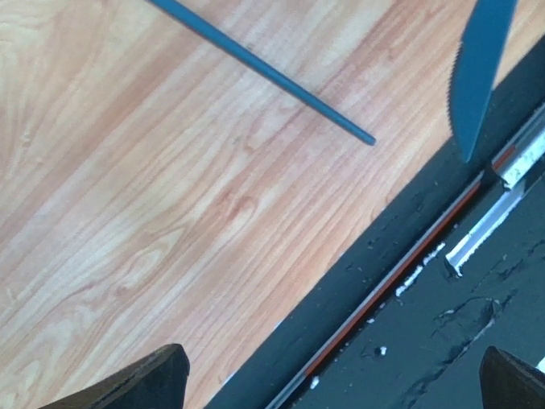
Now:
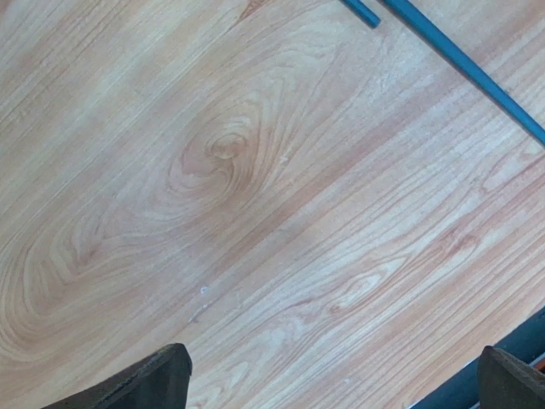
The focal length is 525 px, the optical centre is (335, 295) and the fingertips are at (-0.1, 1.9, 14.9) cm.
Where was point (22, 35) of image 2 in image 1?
out of view
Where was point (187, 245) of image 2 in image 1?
out of view
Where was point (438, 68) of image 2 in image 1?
[170, 29]
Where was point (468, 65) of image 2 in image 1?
[202, 25]
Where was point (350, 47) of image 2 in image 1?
[70, 15]
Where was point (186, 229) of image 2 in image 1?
out of view
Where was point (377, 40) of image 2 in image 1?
[97, 5]
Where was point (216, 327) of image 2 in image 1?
out of view
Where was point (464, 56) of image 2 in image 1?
[196, 17]
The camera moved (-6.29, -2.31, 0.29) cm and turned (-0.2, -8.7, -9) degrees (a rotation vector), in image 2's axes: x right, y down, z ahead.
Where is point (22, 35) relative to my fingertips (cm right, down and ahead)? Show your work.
In image 1: out of view, so can't triangulate
Depth by eye ≈ 20.5 cm
Right of the camera ≈ -12.4 cm
Down from the camera ≈ -10.3 cm
From the fingertips = (right, down, depth) - fingertips = (-12.4, -10.3, 20.5) - (-0.1, 1.9, 14.9) = (-12.3, -12.2, 5.6) cm
Between the fingers? no
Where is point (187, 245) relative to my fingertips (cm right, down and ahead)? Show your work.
In image 1: out of view, so can't triangulate
Depth by eye ≈ 24.3 cm
Right of the camera = (x - centre x) × depth / focal length = (187 - 335) × 24.3 / 525 = -6.9 cm
Down from the camera = (y - centre y) × depth / focal length = (245 - 295) × 24.3 / 525 = -2.3 cm
From the fingertips = (right, down, depth) - fingertips = (-6.9, -2.3, 24.3) - (-0.1, 1.9, 14.9) = (-6.8, -4.2, 9.4) cm
Between the fingers? no
